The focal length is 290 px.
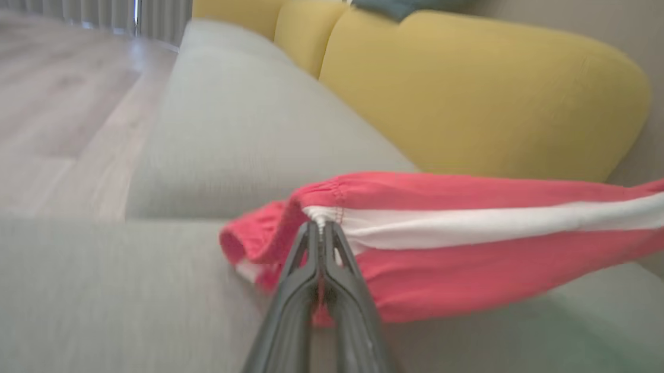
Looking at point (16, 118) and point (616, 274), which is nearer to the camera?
point (616, 274)

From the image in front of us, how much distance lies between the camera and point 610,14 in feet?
2.159

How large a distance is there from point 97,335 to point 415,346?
0.202 meters

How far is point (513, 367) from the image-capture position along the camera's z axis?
0.676 ft

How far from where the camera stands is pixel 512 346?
225 mm

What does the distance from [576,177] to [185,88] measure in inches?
33.06

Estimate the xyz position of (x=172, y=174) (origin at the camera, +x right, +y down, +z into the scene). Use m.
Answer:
(-0.220, -0.017, 0.389)

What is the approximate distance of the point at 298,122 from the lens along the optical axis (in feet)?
2.008

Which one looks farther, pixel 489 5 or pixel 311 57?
pixel 311 57

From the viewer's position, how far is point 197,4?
2165 millimetres

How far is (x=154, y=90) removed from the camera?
5.267ft

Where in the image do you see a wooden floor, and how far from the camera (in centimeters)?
(10, 109), 99.9 centimeters

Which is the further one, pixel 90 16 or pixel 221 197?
pixel 90 16

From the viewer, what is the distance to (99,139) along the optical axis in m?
1.018

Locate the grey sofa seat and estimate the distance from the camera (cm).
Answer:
(87,312), 16.0 cm

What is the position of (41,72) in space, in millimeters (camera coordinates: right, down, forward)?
(-1477, -590, 1382)

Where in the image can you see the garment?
(462, 258)

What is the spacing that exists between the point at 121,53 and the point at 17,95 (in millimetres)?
1176

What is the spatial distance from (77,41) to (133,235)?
2.732 meters

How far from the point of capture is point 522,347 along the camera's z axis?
0.743 ft
